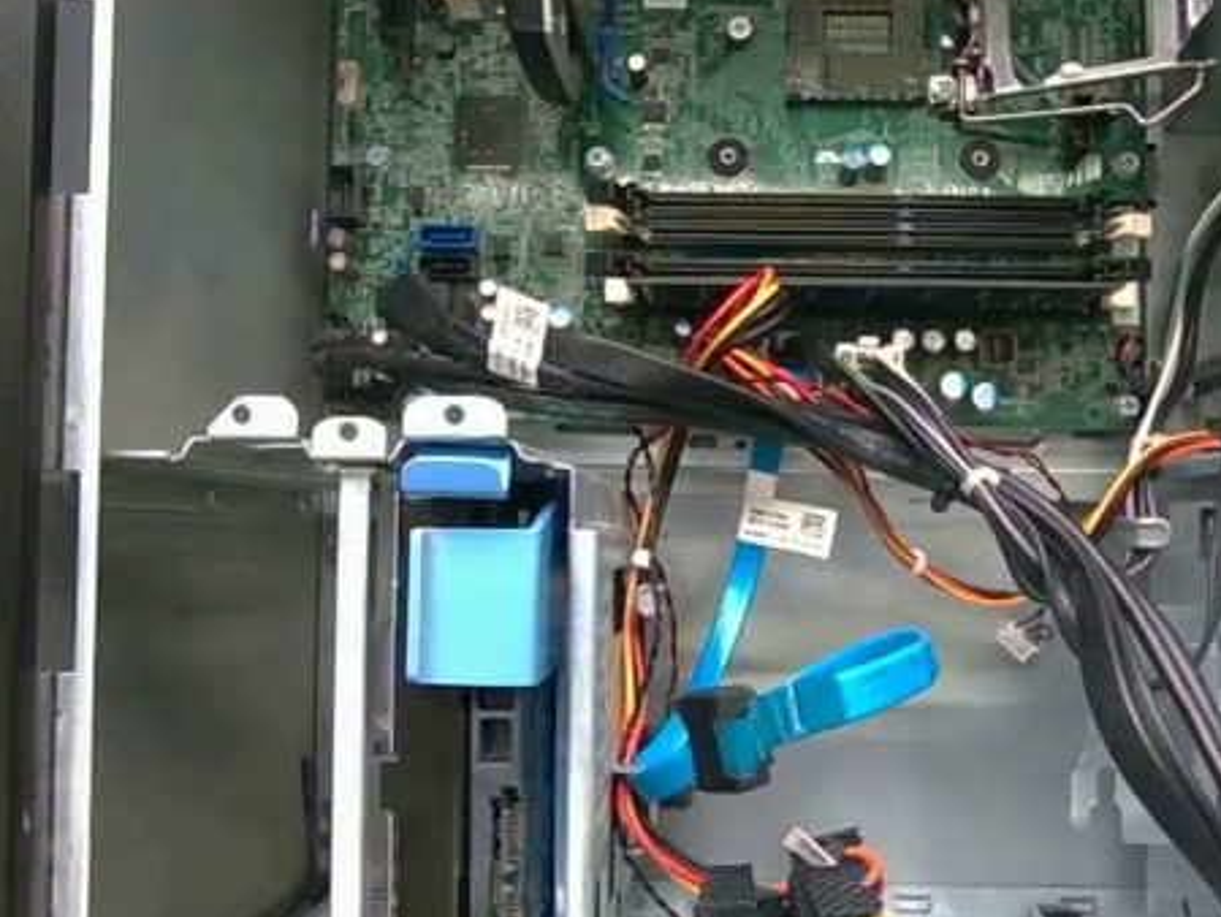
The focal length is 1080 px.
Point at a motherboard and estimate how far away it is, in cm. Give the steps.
Location: (644, 71)
Endpoints: (335, 138), (1146, 138)
Apparent span = 1146 − 335 = 811 px
Real span ≈ 24.2 cm
Distance = focal length × real span ÷ apparent span = 1080 × 24.2 ÷ 811 = 32.2 cm
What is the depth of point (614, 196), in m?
0.302
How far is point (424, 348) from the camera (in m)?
0.270
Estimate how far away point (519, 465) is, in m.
0.182
